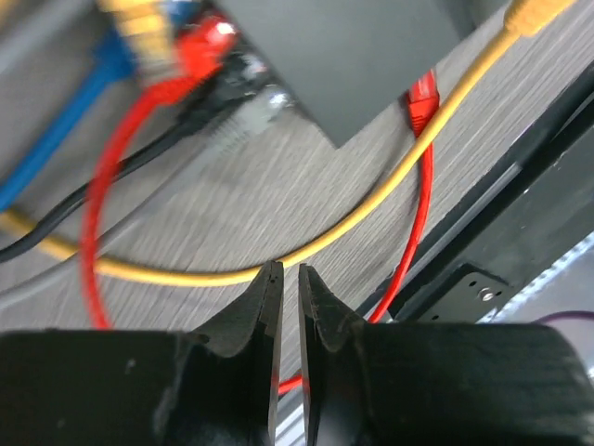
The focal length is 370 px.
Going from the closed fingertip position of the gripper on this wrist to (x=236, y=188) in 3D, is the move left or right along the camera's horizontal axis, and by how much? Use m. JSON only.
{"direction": "left", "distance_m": 0.025}

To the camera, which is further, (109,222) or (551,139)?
(551,139)

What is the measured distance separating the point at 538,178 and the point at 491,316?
146 mm

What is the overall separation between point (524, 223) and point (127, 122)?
0.257 metres

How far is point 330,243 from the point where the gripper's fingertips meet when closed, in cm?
6.9

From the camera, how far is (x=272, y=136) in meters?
0.160

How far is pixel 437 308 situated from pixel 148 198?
0.768 feet

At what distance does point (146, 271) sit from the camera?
0.184 metres

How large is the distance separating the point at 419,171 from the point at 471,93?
0.045 meters

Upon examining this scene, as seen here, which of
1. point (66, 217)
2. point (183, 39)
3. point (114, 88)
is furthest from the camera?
point (66, 217)

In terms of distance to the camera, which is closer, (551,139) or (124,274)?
(124,274)

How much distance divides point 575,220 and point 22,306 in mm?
358

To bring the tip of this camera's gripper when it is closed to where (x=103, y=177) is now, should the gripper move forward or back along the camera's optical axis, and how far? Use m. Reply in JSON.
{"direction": "back", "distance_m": 0.019}

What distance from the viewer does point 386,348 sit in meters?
0.033

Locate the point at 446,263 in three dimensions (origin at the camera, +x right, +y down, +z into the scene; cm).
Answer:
(10.8, 2.8, 26.2)

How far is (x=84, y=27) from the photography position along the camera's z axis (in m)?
0.116

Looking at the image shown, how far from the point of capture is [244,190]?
173mm

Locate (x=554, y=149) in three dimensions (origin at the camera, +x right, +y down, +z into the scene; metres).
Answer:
(0.159, -0.047, 0.223)

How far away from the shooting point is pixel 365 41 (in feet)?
0.386

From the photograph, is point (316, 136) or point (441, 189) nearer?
point (316, 136)

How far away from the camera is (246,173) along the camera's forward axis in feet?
0.551

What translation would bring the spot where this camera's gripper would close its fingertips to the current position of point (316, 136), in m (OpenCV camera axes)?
(0.012, -0.059, 0.017)

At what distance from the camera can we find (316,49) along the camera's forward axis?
11.5 cm

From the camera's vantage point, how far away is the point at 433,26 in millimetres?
121

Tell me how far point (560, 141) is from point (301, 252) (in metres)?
0.173

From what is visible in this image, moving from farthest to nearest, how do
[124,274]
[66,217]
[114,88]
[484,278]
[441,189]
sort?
[484,278], [441,189], [124,274], [66,217], [114,88]

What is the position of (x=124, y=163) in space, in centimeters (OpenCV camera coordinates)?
(-6.7, -2.4, 14.0)
